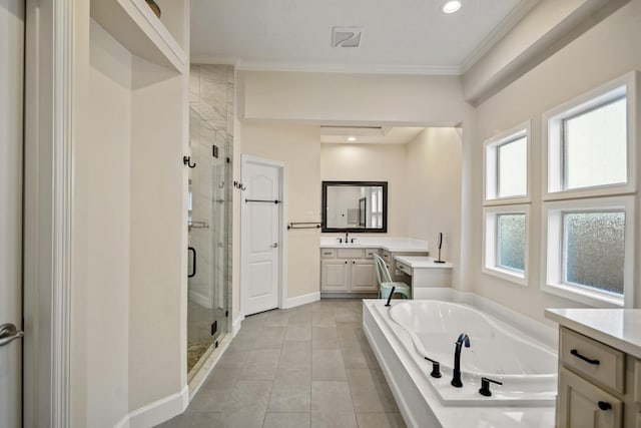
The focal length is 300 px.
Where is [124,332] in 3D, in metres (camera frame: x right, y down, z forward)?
(-1.14, 0.69, 1.75)

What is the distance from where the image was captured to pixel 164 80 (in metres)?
1.84

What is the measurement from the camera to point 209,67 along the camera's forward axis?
10.1 ft

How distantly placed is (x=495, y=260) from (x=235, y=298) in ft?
9.02

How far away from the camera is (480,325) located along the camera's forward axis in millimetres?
2699

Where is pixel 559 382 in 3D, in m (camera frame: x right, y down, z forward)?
(0.97, 0.68, 1.22)

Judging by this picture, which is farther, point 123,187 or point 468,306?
point 468,306

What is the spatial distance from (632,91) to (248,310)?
12.7 feet

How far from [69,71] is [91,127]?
49 centimetres

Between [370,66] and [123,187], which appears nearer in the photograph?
[123,187]

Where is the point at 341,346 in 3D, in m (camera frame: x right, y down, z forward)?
(0.20, 1.31, 2.99)

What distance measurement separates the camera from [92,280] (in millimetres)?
1500

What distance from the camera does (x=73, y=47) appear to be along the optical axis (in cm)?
107

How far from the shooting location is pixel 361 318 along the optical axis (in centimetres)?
382

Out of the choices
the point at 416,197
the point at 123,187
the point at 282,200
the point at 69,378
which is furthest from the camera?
the point at 416,197

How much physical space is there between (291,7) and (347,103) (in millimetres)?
1108

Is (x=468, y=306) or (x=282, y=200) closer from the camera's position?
(x=468, y=306)

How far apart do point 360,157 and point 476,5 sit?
10.5 feet

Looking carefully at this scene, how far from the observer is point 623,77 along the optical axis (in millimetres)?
1627

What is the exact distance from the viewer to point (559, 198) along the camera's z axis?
2.06 meters

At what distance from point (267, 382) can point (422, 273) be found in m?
2.04

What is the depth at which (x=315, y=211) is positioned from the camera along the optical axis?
14.9 feet

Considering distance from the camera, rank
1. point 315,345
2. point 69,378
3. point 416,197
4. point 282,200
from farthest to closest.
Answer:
point 416,197 → point 282,200 → point 315,345 → point 69,378
